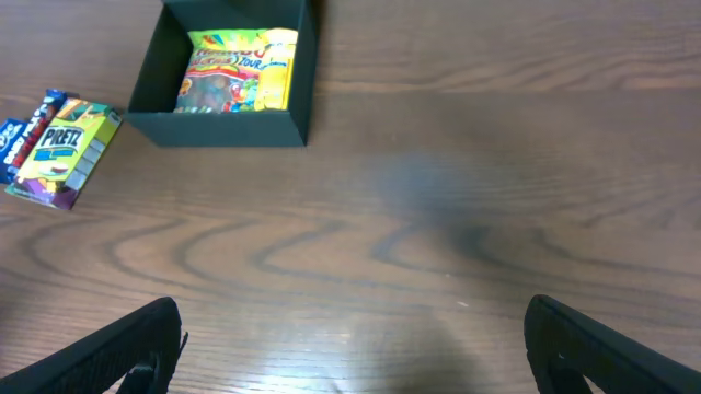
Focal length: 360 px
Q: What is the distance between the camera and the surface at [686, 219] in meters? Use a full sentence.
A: From the viewpoint of this photo, the surface at [686, 219] is 0.369 m away.
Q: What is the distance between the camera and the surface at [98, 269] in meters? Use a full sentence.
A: From the viewpoint of this photo, the surface at [98, 269] is 0.421 m away.
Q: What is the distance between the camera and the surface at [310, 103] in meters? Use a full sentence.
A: From the viewpoint of this photo, the surface at [310, 103] is 0.473 m away.
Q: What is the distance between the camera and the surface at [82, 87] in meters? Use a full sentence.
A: From the viewpoint of this photo, the surface at [82, 87] is 0.535 m away.
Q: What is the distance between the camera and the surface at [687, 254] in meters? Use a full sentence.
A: From the viewpoint of this photo, the surface at [687, 254] is 0.357 m away.
